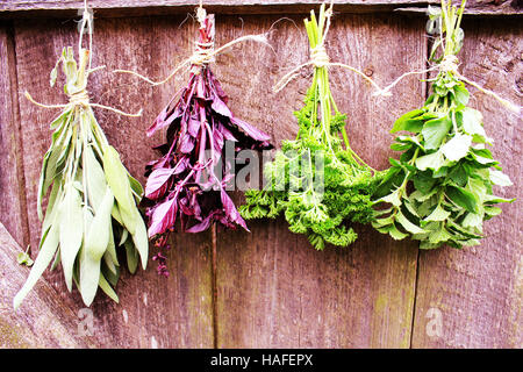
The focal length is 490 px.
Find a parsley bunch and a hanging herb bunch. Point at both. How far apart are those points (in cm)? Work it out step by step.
Parsley bunch: at (316, 169), depth ≈ 50.9 cm
Hanging herb bunch: at (86, 195), depth ≈ 55.3 cm
Difference in the image plane ≈ 25.8 cm
Depth difference = 55.3 - 50.9 = 4.4 cm
Total distance = √(difference in the image plane² + depth difference²) = √(25.8² + 4.4²) = 26.2 cm
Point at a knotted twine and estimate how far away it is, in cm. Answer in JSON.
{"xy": [200, 52], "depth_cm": 53.2}
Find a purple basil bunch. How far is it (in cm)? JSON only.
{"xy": [195, 157], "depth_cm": 52.5}
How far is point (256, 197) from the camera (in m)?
0.56
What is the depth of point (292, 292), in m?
0.64
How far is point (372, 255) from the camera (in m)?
0.62
